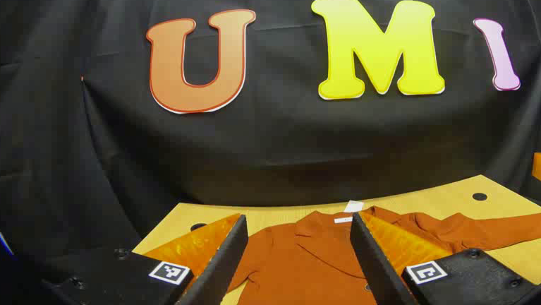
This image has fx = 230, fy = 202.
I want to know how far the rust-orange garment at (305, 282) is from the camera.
0.35 meters.
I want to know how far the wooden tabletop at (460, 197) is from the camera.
0.46 meters.
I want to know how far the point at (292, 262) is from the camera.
0.40 meters.
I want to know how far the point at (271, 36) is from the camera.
0.47 meters.
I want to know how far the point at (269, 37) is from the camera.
0.48 meters.
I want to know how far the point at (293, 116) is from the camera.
0.50 meters.
